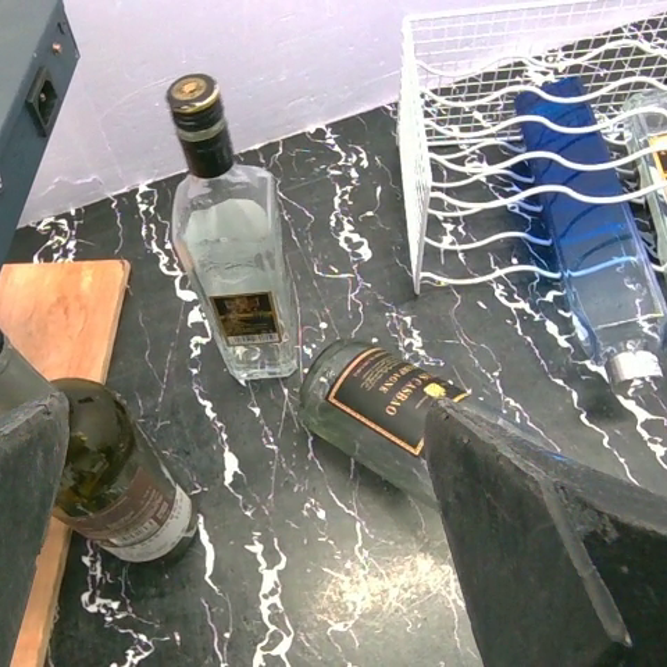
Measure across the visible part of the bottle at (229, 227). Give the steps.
Actual size: about 7.0 cm
Edges: (171, 237), (278, 219)
Size in pixels = sqrt((278 - 171)^2 + (237 - 219)^2) = 109 px
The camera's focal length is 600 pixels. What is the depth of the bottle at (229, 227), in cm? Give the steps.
Depth = focal length * actual size / size in pixels = 600 * 7.0 / 109 = 38.5 cm
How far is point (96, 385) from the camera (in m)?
0.336
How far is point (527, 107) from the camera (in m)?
0.564
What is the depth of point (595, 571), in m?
0.078
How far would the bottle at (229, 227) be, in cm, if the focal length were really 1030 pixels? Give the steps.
Depth = focal length * actual size / size in pixels = 1030 * 7.0 / 109 = 66.1 cm
